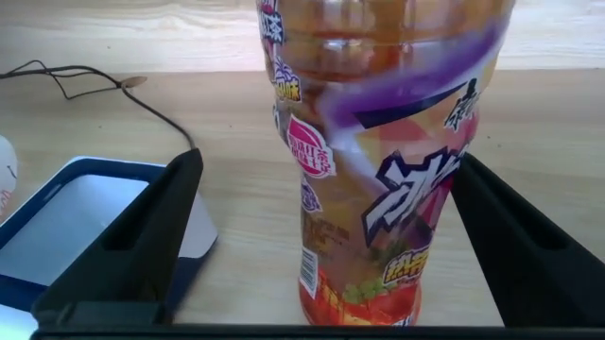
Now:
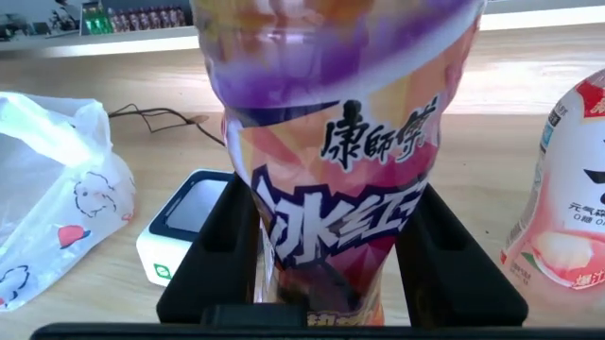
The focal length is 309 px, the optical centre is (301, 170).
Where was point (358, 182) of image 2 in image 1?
moved
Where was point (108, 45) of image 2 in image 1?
out of view
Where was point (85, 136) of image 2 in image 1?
out of view
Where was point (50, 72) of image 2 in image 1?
out of view
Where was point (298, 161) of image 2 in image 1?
moved
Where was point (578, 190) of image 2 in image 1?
out of view
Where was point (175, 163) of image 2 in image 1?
[90, 143]
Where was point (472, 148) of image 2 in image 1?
[501, 117]
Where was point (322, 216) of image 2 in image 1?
moved
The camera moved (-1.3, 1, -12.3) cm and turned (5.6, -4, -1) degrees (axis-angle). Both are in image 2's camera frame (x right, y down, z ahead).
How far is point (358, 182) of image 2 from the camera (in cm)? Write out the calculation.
In image 1: it moved, so can't triangulate
Estimated depth ≈ 7.2 cm
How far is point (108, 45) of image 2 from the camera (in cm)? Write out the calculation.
In image 1: out of view, so can't triangulate
Estimated depth ≈ 52.1 cm
